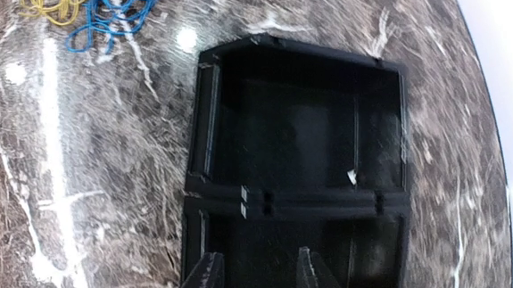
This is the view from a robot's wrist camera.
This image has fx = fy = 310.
Along the gripper's forward direction, how far do the fingertips have left to the black compartmented tray @ 294,116? Tell me briefly. About 203mm.
Compared with the jaws, is the black compartmented tray @ 294,116 on the left or the right? Tell me briefly. Right, judging by the image.
